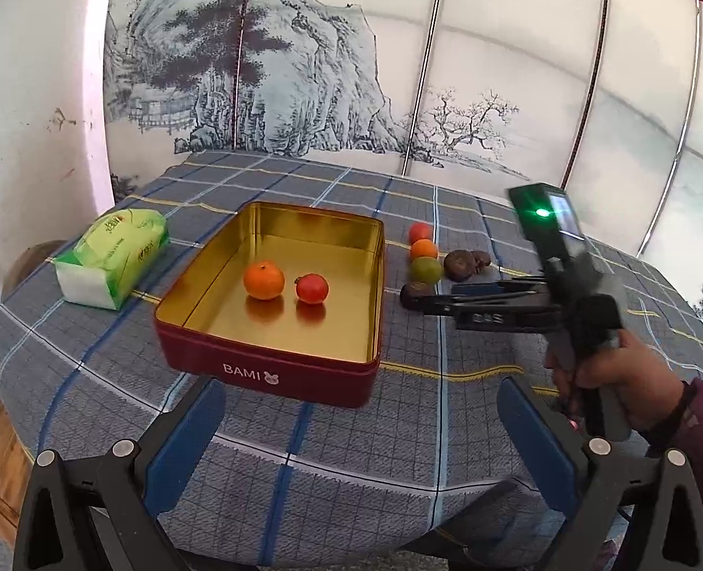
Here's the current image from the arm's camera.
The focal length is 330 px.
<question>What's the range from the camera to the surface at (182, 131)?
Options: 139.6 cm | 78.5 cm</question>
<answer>78.5 cm</answer>
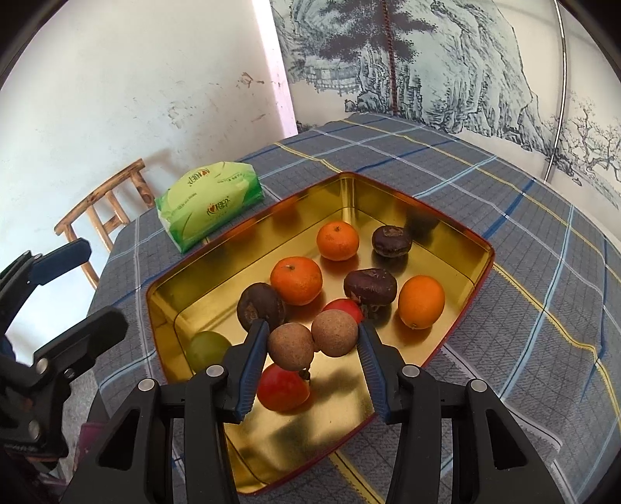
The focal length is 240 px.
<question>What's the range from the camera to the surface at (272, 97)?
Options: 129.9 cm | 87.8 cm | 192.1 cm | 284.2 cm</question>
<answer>87.8 cm</answer>
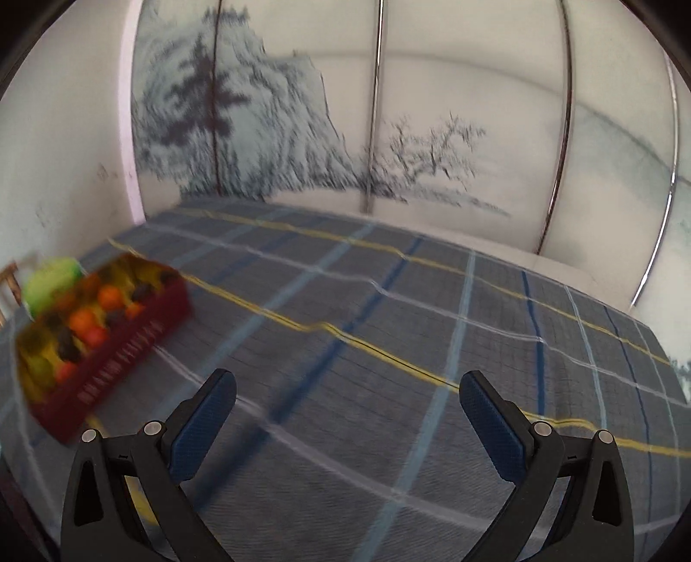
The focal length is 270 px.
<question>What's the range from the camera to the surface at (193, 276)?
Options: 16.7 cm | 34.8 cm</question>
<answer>34.8 cm</answer>
